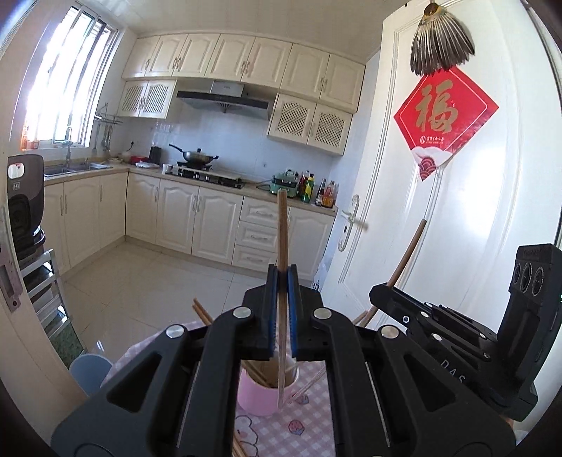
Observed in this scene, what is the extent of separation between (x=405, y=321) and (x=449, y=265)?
416 millimetres

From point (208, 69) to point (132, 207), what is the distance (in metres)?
1.529

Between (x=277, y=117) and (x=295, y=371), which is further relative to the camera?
(x=277, y=117)

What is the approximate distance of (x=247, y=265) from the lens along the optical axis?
1965 mm

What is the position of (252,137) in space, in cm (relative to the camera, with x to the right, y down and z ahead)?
(-32.6, -83.4, 217.6)

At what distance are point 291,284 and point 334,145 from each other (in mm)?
2066

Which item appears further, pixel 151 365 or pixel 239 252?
pixel 239 252

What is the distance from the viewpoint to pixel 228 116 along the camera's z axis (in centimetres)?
210.4

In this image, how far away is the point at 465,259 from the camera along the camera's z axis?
34.8 cm

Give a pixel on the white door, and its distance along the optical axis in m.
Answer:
(456, 229), 0.392 m

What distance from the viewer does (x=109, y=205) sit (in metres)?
1.475

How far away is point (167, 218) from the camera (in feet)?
5.961

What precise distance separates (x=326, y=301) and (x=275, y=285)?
0.935m

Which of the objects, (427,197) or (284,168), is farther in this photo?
(284,168)

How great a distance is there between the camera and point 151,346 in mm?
54

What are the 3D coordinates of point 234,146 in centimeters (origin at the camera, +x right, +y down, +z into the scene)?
(-51.0, -74.2, 218.9)

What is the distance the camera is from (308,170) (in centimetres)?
227.9

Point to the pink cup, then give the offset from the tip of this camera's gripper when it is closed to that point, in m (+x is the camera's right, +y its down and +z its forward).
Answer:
(261,395), offset (-0.028, 0.207, 0.087)

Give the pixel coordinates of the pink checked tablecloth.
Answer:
(309, 418)

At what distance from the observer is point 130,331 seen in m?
0.913
